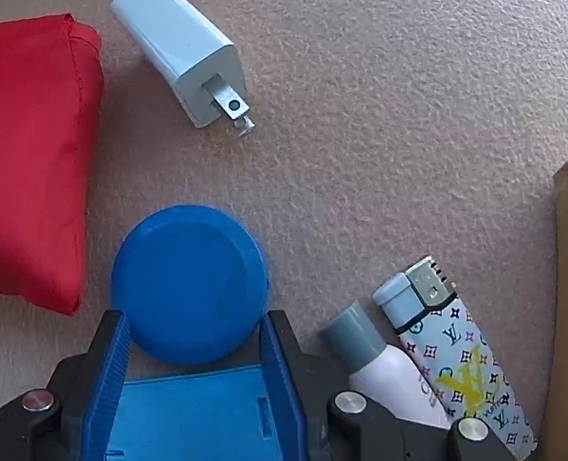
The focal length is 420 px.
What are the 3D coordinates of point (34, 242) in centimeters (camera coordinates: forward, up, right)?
(9.8, -0.4, -6.6)

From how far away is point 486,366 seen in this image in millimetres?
115

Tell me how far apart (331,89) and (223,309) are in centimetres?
8.5

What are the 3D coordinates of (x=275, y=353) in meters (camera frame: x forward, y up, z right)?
(0.104, -0.031, -0.001)

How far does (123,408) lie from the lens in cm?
12.0

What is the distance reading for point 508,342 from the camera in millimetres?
126

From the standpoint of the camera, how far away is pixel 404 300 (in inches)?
4.77

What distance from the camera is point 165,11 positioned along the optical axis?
11.6 centimetres

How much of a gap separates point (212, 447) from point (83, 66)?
0.447 ft

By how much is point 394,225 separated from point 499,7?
11.5 cm

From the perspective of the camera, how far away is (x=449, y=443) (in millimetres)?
75

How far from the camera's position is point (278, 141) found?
142 millimetres

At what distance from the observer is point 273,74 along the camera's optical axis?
0.483 feet

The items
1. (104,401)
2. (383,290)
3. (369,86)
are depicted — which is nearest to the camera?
(104,401)

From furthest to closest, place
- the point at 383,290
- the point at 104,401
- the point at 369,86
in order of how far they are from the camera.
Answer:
the point at 369,86
the point at 383,290
the point at 104,401

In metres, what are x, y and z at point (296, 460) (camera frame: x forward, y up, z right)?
(0.073, -0.045, 0.004)

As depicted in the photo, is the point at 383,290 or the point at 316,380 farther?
the point at 383,290

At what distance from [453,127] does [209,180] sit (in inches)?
3.54

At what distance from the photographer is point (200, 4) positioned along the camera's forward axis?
0.511 feet

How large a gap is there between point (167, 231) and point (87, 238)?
0.125ft

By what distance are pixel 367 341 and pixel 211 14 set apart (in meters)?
0.136

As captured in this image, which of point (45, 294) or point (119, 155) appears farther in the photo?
point (119, 155)
